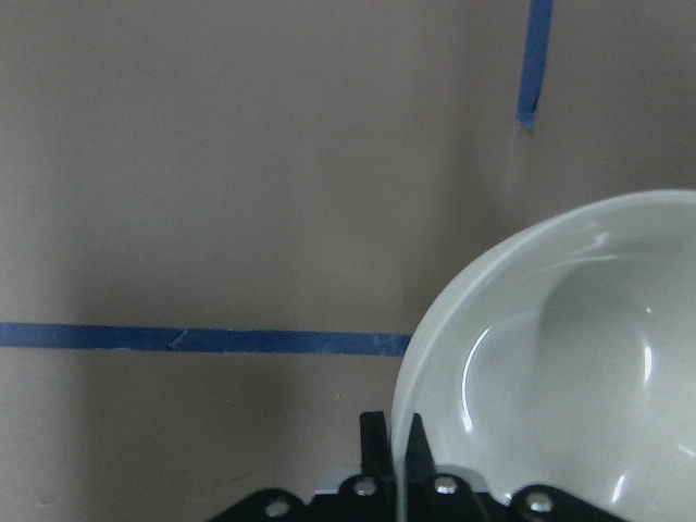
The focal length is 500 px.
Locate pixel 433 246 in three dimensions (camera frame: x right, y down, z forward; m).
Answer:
(0.035, -0.007, 0.214)

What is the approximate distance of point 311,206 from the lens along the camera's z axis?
0.675 feet

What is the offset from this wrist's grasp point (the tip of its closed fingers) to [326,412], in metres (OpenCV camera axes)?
(-0.023, 0.008, 0.060)

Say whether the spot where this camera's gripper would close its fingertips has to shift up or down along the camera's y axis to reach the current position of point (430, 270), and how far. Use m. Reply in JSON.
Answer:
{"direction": "up", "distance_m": 0.054}

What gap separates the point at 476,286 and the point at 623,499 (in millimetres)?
107

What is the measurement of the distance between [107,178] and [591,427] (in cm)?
22.1

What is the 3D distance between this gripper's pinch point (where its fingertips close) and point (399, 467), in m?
0.030

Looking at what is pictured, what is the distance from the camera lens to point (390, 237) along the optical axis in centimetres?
21.2

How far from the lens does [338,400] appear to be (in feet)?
0.721

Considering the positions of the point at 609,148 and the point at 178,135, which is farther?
the point at 609,148

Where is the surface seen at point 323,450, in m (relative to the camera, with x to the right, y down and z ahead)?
(-0.012, 0.083, 0.222)

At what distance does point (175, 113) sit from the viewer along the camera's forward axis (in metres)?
0.194

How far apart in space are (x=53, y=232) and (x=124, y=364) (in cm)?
5.9

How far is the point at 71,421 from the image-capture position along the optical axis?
8.15 inches

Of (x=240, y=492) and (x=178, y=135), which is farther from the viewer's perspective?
(x=240, y=492)

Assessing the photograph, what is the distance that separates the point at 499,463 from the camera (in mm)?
218

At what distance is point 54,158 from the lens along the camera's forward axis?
19.2 cm

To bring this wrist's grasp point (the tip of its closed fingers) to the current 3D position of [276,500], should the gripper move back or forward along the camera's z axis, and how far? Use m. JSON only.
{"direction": "back", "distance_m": 0.055}

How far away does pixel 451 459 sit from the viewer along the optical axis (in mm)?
225

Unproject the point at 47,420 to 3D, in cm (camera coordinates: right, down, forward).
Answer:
(-12.4, 6.4, 20.6)

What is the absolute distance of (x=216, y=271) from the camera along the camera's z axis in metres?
0.205

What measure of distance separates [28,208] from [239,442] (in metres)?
0.126

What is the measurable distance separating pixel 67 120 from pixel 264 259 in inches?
3.56

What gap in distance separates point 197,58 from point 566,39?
0.149 metres
